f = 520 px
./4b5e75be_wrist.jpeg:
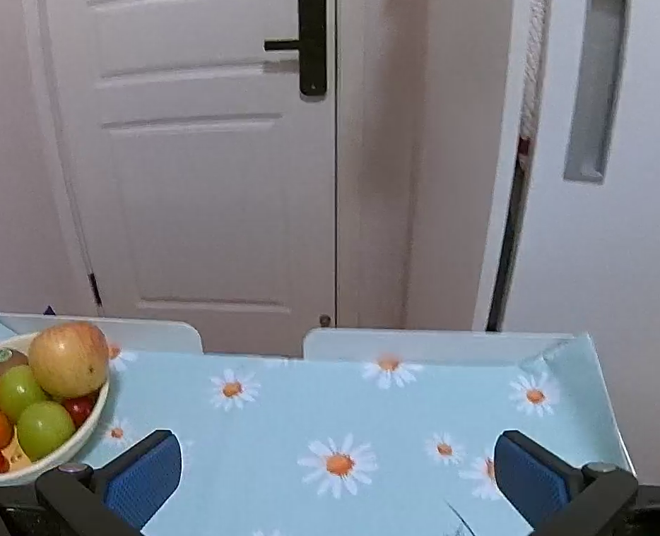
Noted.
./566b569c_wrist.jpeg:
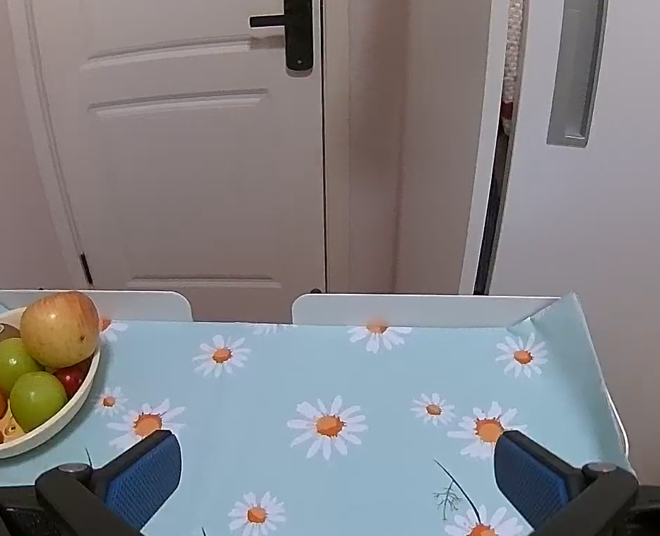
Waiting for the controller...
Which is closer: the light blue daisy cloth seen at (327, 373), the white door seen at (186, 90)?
light blue daisy cloth
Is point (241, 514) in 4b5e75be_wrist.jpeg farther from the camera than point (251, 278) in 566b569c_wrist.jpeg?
no
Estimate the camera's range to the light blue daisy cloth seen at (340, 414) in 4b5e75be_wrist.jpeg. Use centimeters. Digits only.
45.6
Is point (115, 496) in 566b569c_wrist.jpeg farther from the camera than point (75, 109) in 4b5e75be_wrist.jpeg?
no
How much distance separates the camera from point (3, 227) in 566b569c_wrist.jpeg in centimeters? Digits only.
120.2
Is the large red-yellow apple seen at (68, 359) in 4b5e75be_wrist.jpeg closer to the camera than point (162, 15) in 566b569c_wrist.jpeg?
yes
